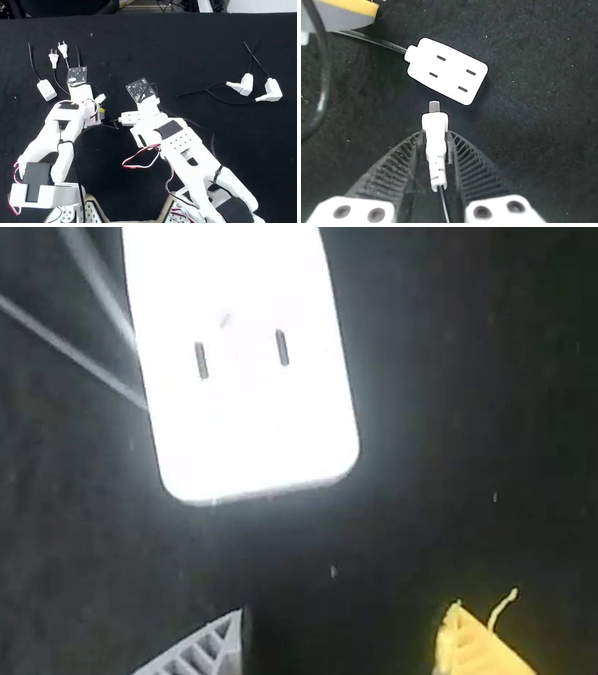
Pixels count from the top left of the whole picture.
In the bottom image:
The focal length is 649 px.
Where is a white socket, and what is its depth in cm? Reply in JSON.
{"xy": [239, 348], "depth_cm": 9.5}
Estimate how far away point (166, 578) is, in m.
0.12
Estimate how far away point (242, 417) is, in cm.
9.5
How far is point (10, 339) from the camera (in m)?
0.12
